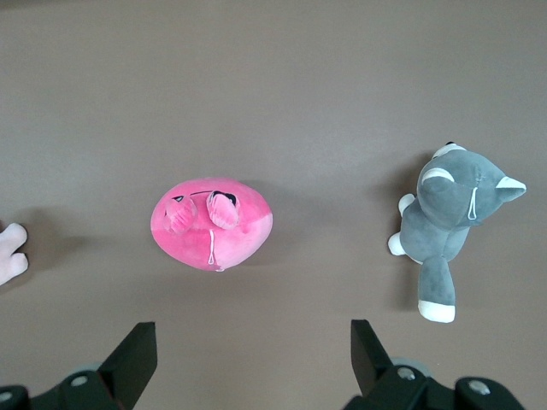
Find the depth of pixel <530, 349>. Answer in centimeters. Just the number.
61.0
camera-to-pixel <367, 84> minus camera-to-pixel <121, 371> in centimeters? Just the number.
47.2
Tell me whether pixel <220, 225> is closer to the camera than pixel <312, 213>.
yep
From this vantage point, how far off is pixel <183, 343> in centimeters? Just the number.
62.5
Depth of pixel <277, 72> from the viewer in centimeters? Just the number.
58.9
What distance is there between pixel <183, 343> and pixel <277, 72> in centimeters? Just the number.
53.3
